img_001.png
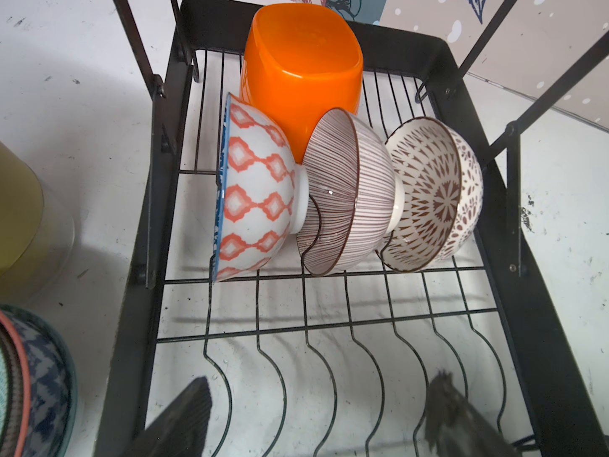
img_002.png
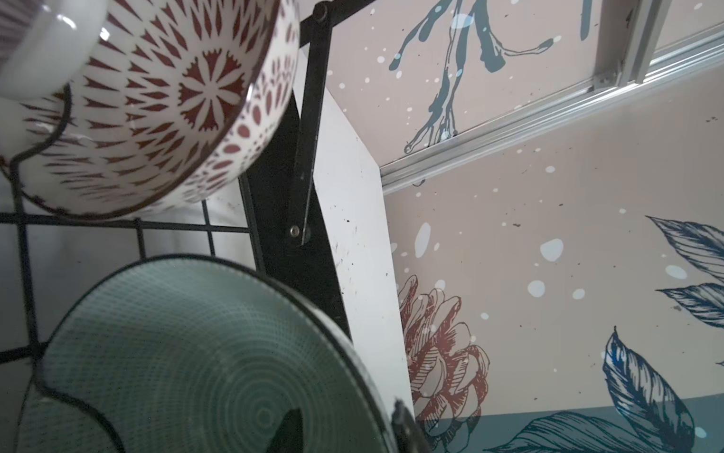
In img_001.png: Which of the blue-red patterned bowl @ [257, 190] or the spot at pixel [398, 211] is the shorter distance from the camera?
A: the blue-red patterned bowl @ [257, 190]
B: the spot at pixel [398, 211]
A: the blue-red patterned bowl @ [257, 190]
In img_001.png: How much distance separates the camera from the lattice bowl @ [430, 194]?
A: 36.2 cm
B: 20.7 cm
B: 20.7 cm
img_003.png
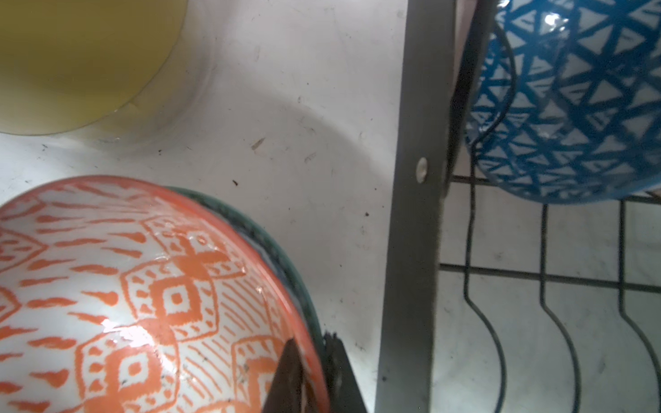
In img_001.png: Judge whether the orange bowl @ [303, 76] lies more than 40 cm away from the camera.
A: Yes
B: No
B: No
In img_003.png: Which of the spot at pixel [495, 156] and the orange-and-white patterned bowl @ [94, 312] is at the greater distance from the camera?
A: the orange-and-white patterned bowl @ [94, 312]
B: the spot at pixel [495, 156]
B: the spot at pixel [495, 156]
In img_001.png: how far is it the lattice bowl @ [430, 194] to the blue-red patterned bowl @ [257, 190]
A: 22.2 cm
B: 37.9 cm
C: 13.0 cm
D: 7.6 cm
C: 13.0 cm
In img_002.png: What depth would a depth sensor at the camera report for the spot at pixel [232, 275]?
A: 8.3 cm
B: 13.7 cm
A: 8.3 cm
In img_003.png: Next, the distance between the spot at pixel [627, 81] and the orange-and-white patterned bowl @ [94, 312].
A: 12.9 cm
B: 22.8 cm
B: 22.8 cm
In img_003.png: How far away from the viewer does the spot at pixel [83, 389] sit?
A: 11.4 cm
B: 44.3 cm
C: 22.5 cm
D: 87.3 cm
A: 11.4 cm
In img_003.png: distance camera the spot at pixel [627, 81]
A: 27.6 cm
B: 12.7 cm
B: 12.7 cm
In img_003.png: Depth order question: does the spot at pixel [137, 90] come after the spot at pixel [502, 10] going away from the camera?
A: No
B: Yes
A: No
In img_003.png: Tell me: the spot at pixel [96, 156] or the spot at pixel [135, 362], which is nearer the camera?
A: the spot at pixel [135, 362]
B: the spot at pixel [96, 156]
A: the spot at pixel [135, 362]
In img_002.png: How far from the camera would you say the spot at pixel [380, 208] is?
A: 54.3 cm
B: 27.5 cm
A: 54.3 cm
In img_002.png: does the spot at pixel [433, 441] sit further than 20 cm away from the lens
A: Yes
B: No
A: Yes
